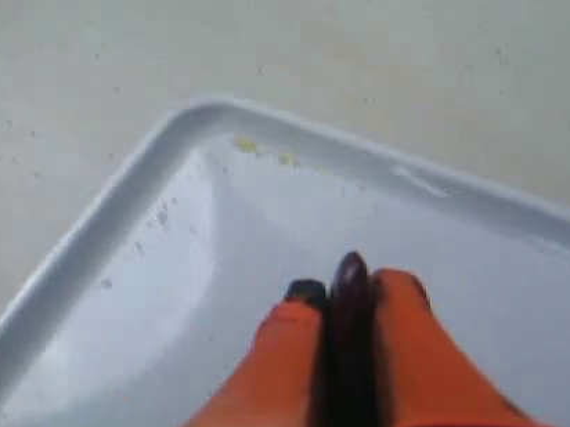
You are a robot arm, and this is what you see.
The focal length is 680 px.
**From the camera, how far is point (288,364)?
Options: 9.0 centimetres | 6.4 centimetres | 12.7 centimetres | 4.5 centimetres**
9.0 centimetres

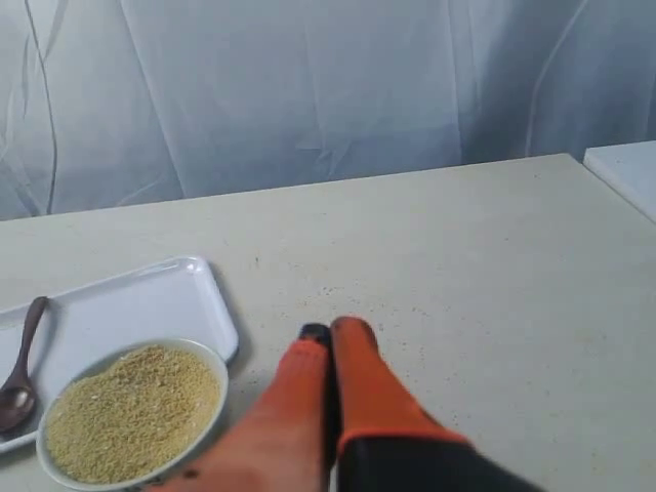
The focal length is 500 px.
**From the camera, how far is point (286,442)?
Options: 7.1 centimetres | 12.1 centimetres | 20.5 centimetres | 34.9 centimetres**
7.1 centimetres

